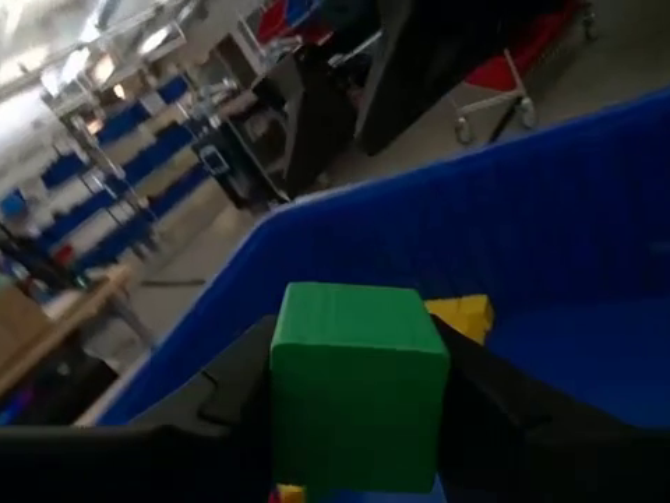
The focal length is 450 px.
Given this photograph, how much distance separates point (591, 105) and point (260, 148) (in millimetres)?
2282

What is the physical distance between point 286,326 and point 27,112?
5.507 m

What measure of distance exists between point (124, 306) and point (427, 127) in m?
2.483

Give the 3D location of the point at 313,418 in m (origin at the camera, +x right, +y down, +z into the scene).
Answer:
(-0.004, 0.030, 0.082)

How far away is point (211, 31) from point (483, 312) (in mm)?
5496

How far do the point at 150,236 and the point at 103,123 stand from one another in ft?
4.290

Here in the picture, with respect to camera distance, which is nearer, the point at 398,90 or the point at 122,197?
the point at 398,90

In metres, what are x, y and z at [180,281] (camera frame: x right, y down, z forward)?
(-1.340, 0.260, 3.839)

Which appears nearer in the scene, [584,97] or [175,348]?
[175,348]

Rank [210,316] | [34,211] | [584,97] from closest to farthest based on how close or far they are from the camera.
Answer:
[210,316], [584,97], [34,211]

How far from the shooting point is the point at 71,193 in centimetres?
455.7

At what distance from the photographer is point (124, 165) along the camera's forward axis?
15.899 ft

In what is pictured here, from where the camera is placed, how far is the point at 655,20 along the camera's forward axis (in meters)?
2.824

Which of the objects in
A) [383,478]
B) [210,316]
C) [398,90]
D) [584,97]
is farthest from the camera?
[584,97]

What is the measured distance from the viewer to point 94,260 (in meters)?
4.559

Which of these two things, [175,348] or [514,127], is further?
[514,127]

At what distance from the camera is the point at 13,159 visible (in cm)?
429.0

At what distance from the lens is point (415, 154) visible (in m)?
3.202

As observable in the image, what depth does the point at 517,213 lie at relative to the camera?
1.423 feet

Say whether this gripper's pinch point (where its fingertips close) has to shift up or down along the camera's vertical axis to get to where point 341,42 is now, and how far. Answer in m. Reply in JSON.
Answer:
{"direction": "up", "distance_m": 0.132}

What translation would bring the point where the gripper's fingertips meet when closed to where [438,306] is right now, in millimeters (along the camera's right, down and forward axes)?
(118, 45, 433)

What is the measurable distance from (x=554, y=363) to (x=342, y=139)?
0.335 metres

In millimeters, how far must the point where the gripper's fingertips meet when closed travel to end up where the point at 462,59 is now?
145

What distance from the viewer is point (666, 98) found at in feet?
1.128

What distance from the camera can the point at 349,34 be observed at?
9.31 inches

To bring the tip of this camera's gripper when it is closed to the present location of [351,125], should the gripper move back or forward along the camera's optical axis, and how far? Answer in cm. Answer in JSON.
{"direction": "forward", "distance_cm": 15.3}

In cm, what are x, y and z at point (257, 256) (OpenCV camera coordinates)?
(-9.7, 0.6, 55.9)
